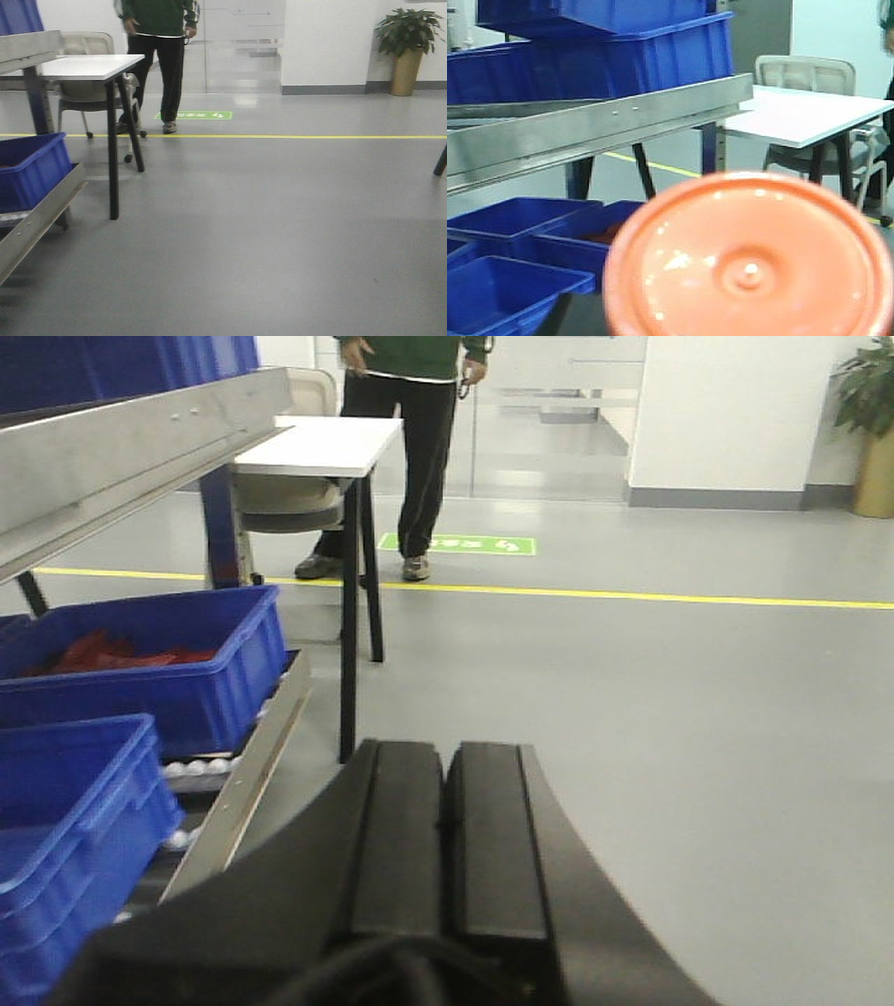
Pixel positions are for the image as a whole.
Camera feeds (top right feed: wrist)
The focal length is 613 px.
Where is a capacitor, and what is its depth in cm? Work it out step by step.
Position in the image: (751, 298)
Endpoints: (608, 326), (891, 326)
Apparent size = 891 - 608 = 283 px
Real size ≈ 4.0 cm
Distance from the camera = focal length × real size / apparent size = 613 × 4.0 / 283 = 8.7 cm
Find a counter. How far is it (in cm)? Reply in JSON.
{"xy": [808, 114], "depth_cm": 238.4}
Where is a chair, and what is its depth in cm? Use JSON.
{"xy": [804, 74], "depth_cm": 286.7}
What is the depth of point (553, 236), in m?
1.876
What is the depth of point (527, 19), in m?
1.177
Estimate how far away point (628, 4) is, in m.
1.204
